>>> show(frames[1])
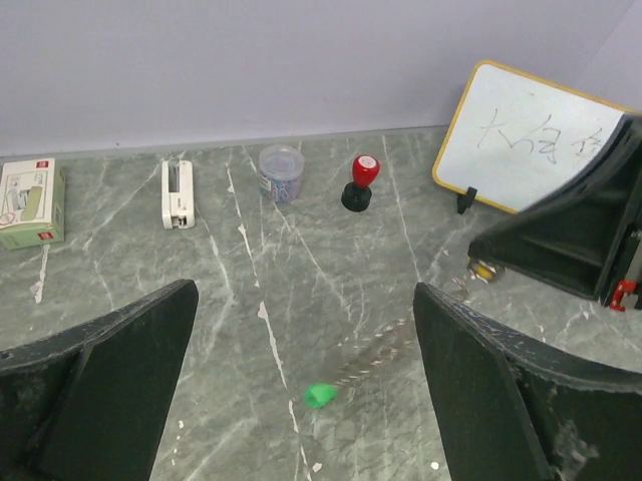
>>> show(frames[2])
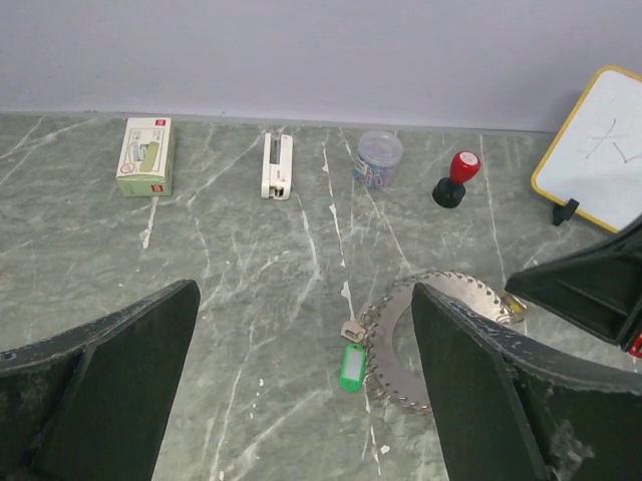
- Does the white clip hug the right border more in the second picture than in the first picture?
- yes
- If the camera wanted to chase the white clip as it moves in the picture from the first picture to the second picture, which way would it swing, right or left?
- right
